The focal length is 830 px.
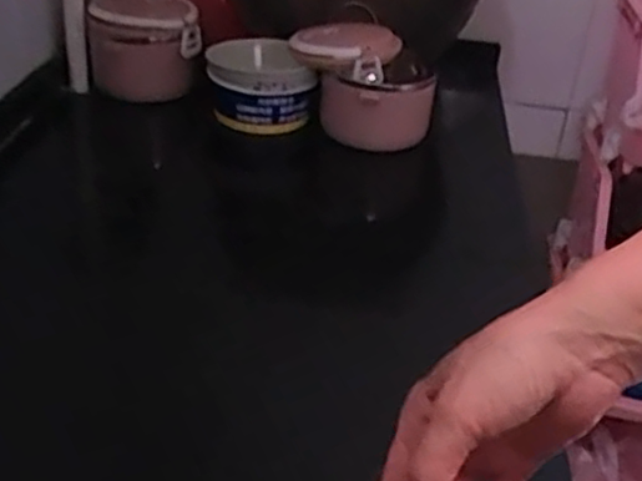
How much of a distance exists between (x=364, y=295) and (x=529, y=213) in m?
0.321

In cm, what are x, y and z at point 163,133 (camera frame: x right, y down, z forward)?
(-20.3, -13.8, 107.6)

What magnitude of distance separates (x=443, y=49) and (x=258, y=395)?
63.4 centimetres

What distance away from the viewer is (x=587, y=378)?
0.373 metres

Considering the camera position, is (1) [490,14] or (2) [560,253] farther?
(2) [560,253]

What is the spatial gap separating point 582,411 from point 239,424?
1065 mm

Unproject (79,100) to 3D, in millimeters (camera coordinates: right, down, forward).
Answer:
(-308, -179, 1066)

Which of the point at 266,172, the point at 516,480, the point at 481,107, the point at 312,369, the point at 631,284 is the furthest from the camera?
the point at 312,369

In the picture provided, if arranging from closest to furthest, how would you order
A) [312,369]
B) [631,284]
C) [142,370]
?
[631,284], [142,370], [312,369]

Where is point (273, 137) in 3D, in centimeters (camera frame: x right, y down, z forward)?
(-6.0, -13.1, 105.9)

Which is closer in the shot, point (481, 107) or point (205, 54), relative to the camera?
point (205, 54)

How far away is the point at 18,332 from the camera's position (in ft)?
3.278

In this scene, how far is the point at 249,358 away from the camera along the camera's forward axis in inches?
53.08

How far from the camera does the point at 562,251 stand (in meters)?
1.460

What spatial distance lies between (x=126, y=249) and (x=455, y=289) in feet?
2.078

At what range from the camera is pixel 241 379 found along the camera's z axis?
53.08 inches

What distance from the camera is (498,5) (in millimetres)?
1197

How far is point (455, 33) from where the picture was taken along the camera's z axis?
46.40 inches

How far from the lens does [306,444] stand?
1.479m

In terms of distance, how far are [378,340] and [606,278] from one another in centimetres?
109.2

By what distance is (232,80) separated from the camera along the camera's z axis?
1031 millimetres

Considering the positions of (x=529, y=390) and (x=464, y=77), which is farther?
(x=464, y=77)

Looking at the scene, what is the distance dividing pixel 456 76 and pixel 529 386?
93.2 centimetres
